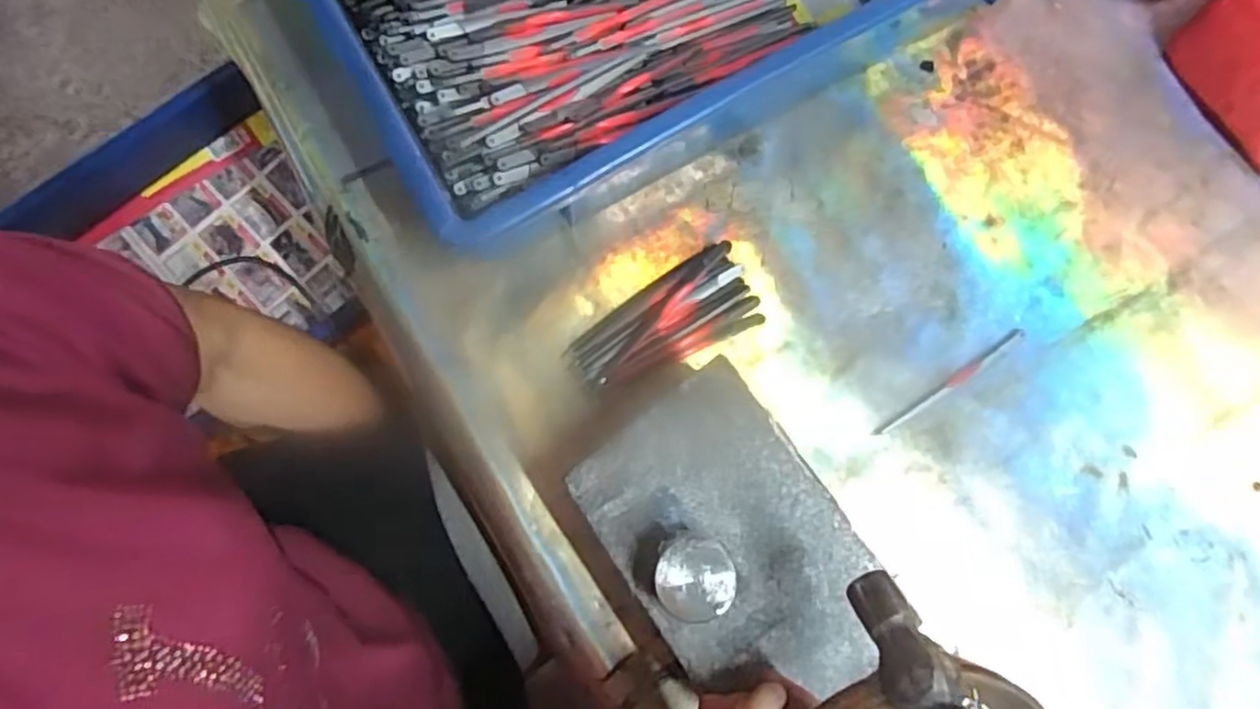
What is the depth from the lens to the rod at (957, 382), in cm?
38.3
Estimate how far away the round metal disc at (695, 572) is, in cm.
29.8
